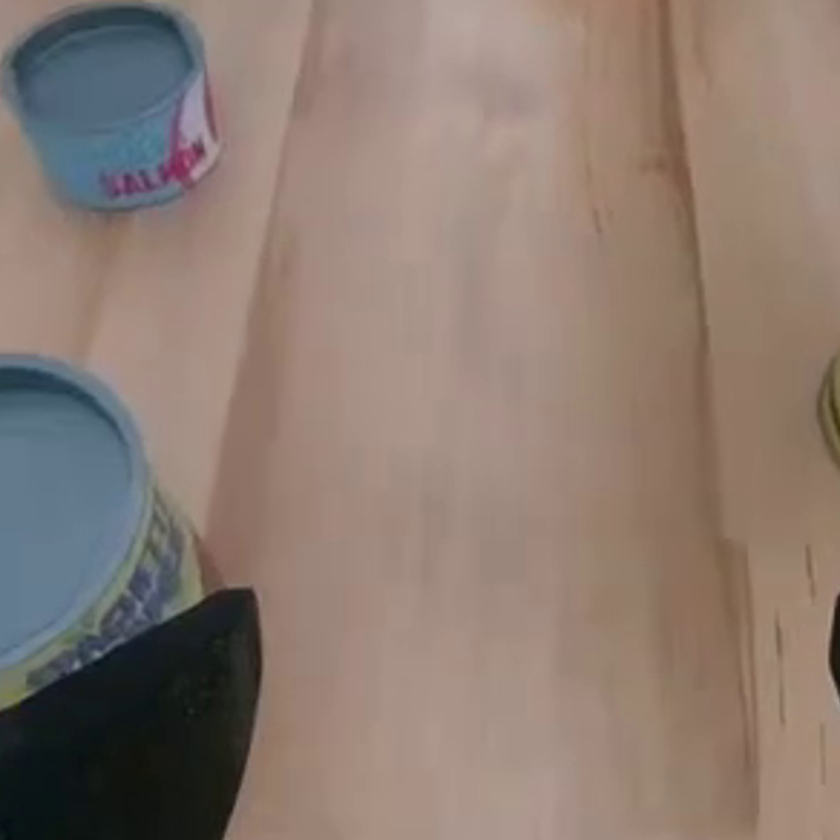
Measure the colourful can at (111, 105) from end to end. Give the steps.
Physical size ≈ 5.7 cm
Opposite edges: (21, 122), (208, 88)
Size in the image = √((208 - 21)² + (122 - 88)²) = 190 px
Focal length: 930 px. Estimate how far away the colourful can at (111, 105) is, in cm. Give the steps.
Depth = focal length · physical size / size in the image = 930 · 5.7 / 190 = 27.9 cm
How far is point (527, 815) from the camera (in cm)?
21.3
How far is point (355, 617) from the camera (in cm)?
23.6
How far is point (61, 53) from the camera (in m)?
0.304
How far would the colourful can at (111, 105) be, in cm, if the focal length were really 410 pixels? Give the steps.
Depth = focal length · physical size / size in the image = 410 · 5.7 / 190 = 12.3 cm
